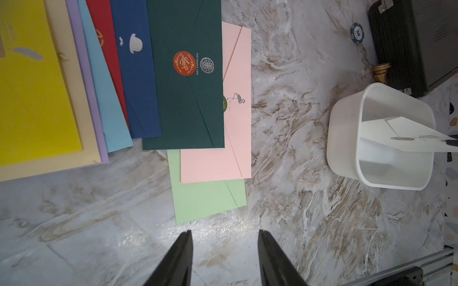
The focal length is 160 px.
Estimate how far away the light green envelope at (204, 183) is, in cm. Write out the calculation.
Real span ≈ 10.4 cm
Edges: (171, 187), (241, 179)
Apparent span = √((241 − 171)² + (187 − 179)²) = 70 px
Depth = focal length × real span / apparent span = 160 × 10.4 / 70 = 23.8 cm
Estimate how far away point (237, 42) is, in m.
0.251
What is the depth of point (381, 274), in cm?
38.3
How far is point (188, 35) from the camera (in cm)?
22.3
